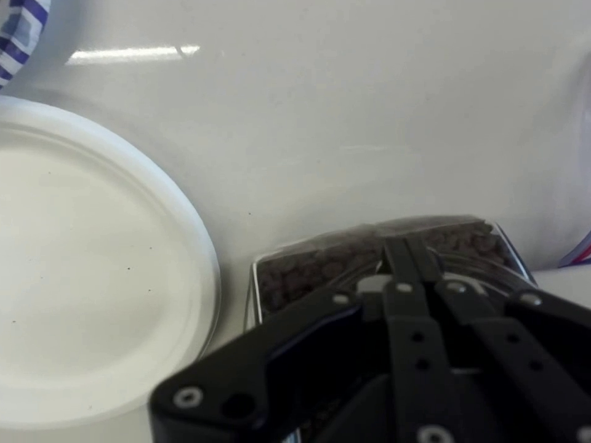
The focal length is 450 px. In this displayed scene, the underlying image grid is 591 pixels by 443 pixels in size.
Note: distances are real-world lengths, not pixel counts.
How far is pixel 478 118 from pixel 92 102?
8.76 inches

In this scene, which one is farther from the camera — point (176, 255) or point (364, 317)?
point (176, 255)

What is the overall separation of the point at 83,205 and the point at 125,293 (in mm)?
63

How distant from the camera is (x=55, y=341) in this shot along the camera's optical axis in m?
0.306

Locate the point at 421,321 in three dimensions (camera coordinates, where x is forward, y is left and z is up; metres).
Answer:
(0.102, -0.029, -0.023)

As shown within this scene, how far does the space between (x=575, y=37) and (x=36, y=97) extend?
0.303m

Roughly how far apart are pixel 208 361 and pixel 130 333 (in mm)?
235

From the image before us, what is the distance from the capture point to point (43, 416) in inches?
12.43

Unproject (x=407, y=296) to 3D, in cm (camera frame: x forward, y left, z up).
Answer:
(12.2, -3.1, -2.0)

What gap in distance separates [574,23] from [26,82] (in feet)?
0.997

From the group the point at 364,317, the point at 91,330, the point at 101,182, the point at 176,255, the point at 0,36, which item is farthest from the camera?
the point at 91,330

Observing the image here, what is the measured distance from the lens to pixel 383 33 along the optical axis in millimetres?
247

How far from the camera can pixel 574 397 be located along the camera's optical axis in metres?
0.074

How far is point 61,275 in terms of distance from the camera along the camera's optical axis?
28.8 centimetres

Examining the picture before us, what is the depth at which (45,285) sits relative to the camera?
0.290m

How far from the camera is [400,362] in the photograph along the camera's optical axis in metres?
0.088

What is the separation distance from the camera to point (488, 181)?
0.957 ft

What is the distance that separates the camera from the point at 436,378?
0.083 metres

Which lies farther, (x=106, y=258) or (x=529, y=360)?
(x=106, y=258)

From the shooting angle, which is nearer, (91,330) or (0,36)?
(0,36)

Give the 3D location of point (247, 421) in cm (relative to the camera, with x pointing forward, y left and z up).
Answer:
(8.7, 0.9, -3.8)

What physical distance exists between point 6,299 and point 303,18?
247 mm

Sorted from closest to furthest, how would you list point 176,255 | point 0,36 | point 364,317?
point 364,317, point 0,36, point 176,255
